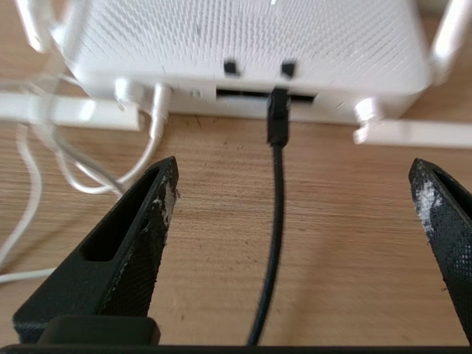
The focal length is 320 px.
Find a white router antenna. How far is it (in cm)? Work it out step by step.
Location: (445, 59)
Endpoints: (436, 35), (461, 44)
Apparent size = sqrt((461 - 436)^2 + (44 - 35)^2) = 27 px
Actual size: about 1.6 cm
Depth = focal length * actual size / apparent size = 320 * 1.6 / 27 = 19.0 cm
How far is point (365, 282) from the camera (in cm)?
17.4
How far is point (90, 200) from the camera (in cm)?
17.4
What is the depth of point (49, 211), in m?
0.169
